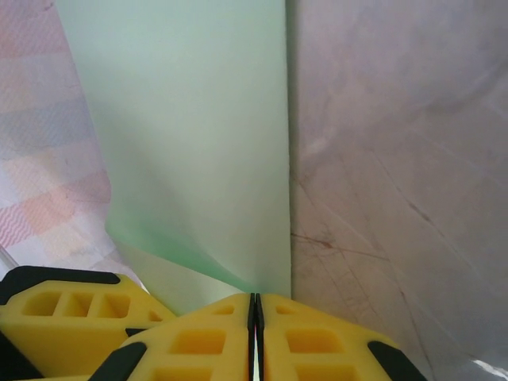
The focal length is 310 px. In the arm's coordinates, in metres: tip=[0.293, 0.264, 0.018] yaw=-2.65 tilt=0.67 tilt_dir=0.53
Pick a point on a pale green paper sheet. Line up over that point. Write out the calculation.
Pale green paper sheet: at (182, 77)
Where the gripper would land: (267, 296)
Error right in the image ≈ -0.028 m
Error up in the image ≈ 0.063 m
Image right, in the arm's axes = (cos(yaw), sin(yaw)) = (cos(-2.65), sin(-2.65)) = (-0.882, -0.472)
Image up, in the arm's axes = (-sin(yaw), cos(yaw)) = (0.472, -0.882)
Move = error right * image right + error up * image up = -0.028 * (-0.882, -0.472) + 0.063 * (0.472, -0.882) = (0.054, -0.042) m
Goal = tip + move = (0.293, 0.264) + (0.054, -0.042) = (0.347, 0.222) m
Distance to move = sqrt(0.054^2 + (-0.042)^2) = 0.068 m
Lined up already (within 0.02 m)? 0.068 >= 0.02, so no
